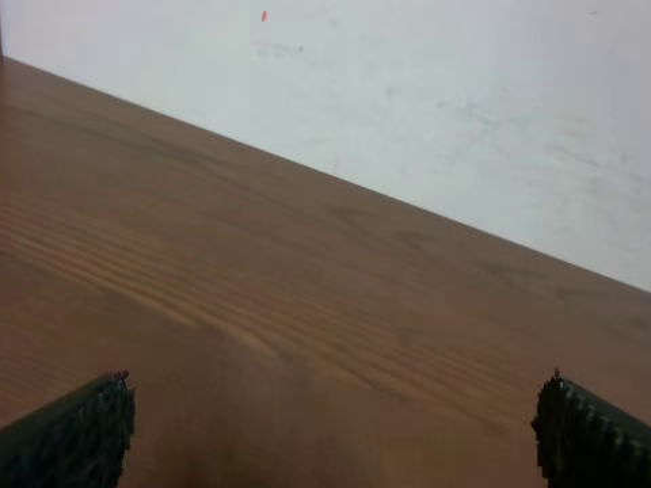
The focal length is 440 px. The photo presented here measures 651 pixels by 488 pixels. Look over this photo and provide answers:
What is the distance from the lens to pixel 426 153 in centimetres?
58.9

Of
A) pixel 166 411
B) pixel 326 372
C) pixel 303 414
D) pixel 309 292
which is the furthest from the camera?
pixel 309 292

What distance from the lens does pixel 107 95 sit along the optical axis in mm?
622

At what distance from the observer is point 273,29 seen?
0.552 meters

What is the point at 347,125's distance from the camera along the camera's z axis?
0.591 m

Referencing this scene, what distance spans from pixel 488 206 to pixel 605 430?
22.41 inches

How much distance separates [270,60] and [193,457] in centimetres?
48.2

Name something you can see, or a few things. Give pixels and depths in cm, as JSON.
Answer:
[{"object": "white wall", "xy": [472, 124], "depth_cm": 56.1}]

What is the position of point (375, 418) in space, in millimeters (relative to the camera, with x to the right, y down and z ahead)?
(34, 120, 302)

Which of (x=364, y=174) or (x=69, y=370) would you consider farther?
(x=364, y=174)

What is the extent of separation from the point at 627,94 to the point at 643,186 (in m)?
0.126

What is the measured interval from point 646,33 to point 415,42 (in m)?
0.257

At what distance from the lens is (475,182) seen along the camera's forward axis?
0.596 metres

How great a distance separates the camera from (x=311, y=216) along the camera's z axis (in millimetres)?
509

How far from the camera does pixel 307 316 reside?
0.367 metres

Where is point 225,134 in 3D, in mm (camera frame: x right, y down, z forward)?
(-140, -154, 628)

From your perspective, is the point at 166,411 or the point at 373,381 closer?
the point at 166,411

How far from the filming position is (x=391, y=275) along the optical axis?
0.456 m
